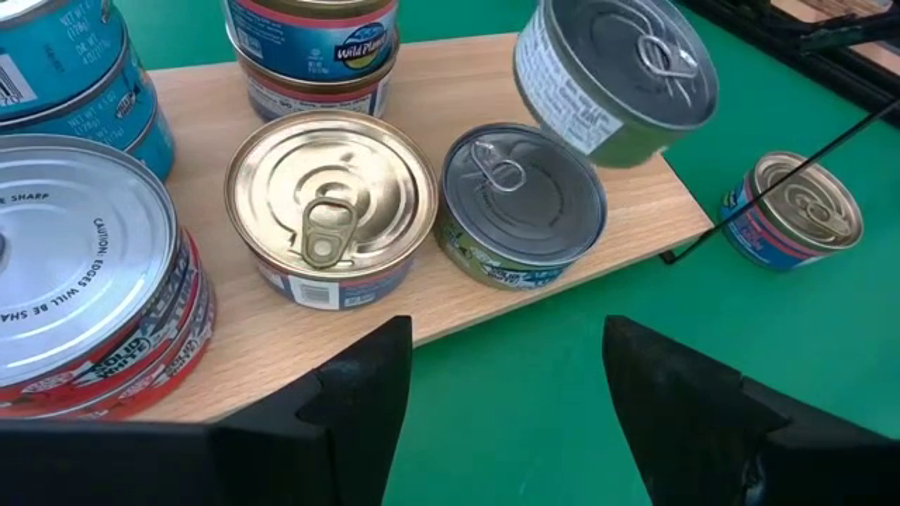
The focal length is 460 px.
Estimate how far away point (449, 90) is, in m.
0.296
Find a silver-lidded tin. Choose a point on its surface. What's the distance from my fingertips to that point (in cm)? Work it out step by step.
Where the fingertips would meet: pixel (496, 336), depth: about 11.0 cm
Silver-lidded tin: pixel (619, 76), depth: about 17.1 cm
Ahead = object depth - fingertip depth = 17.1 - 11.0 = 6.1 cm
Right of the fingertips: about 5.2 cm
Down from the fingertips: about -8.7 cm
Total distance = sqrt(ahead^2 + right^2 + down^2) = sqrt(6.1^2 + 5.2^2 + (-8.7)^2) = 11.8 cm
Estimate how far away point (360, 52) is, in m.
0.207
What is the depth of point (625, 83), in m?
0.170
